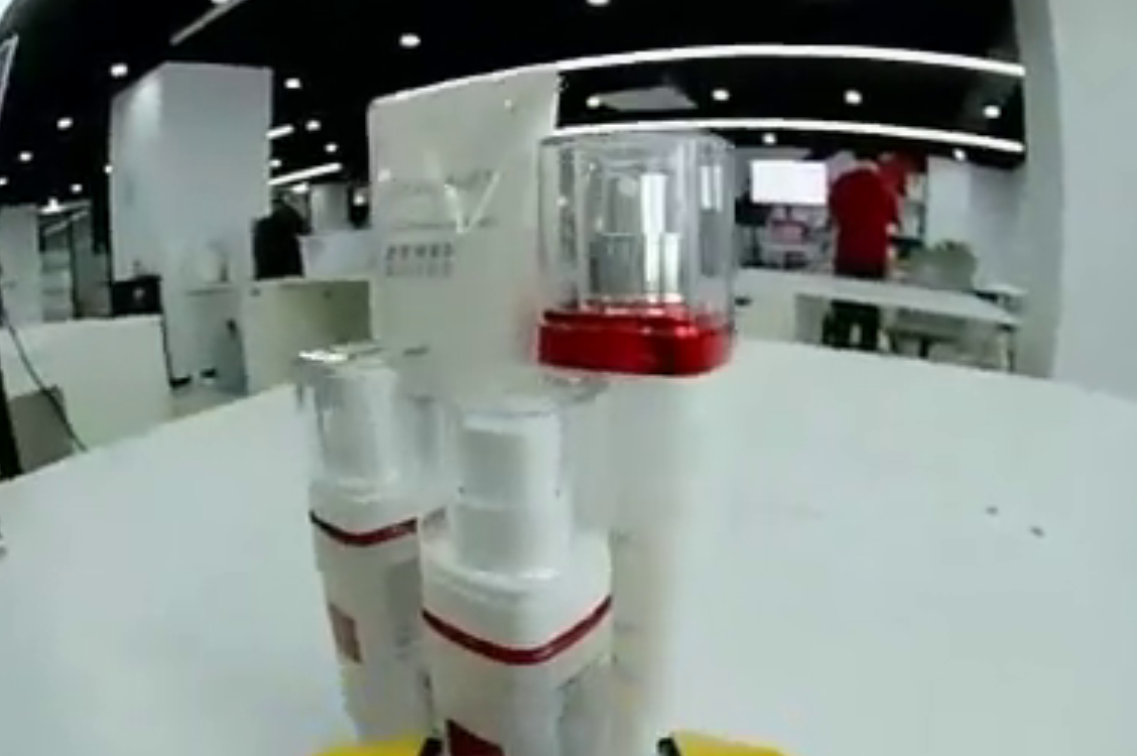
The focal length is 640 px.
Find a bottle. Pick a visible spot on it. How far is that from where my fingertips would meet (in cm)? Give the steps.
Where the fingertips would meet: pixel (600, 724), depth ≈ 12.8 cm
Bottle: pixel (512, 573), depth ≈ 9.9 cm
Ahead = object depth - fingertip depth = 9.9 - 12.8 = -2.9 cm
Right of the fingertips ≈ -1.7 cm
Down from the fingertips ≈ -3.8 cm
Straight-line distance = √(ahead² + right² + down²) = √((-2.9)² + (-1.7)² + (-3.8)²) = 5.1 cm
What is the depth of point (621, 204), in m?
0.121
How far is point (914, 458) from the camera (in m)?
0.436
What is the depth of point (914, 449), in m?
0.453
